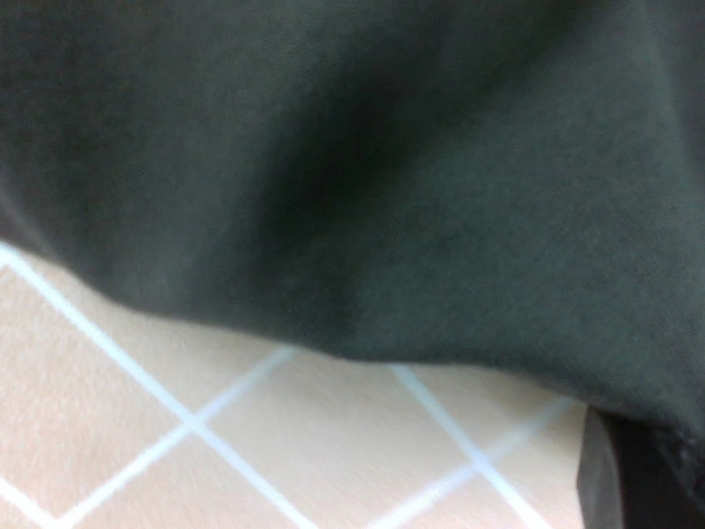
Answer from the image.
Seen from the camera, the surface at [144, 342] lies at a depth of 0.14m.
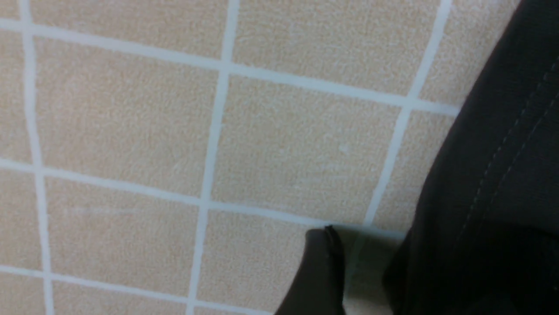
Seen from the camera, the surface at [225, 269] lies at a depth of 0.12m.
